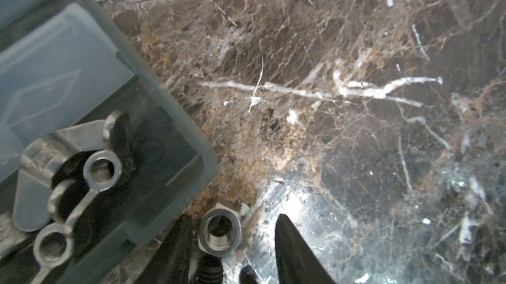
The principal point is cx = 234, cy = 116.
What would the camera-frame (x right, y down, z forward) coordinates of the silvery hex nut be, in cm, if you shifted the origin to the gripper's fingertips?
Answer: (-0.8, 1.2, 1.7)
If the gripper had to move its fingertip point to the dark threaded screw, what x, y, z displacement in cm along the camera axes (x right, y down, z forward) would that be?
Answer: (-1.2, 2.3, 0.5)
